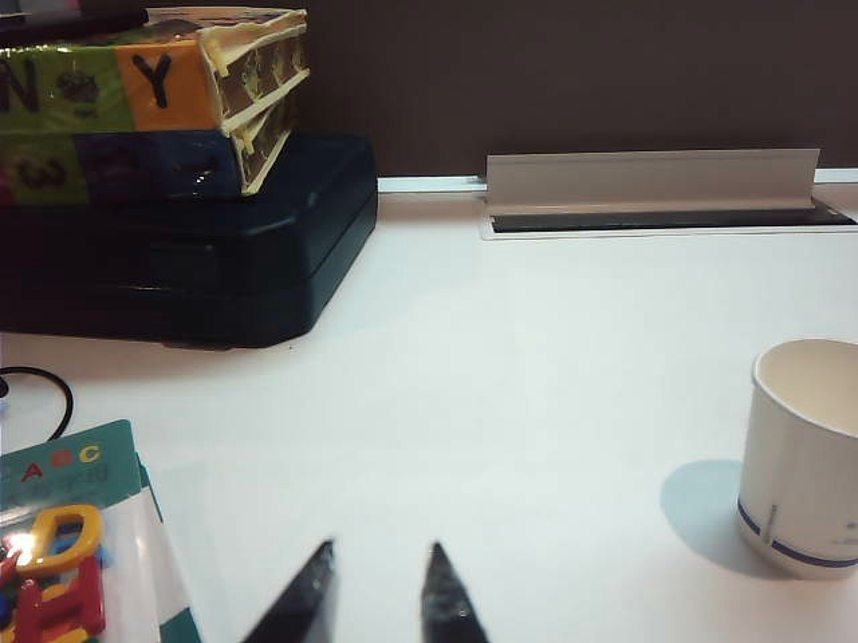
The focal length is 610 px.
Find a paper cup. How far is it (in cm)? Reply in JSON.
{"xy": [805, 457], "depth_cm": 23.4}
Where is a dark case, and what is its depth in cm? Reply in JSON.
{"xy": [203, 256], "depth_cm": 39.9}
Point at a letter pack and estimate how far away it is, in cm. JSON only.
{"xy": [60, 537], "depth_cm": 24.2}
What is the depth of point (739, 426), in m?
0.354
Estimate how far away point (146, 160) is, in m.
0.415
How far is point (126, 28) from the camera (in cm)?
46.8
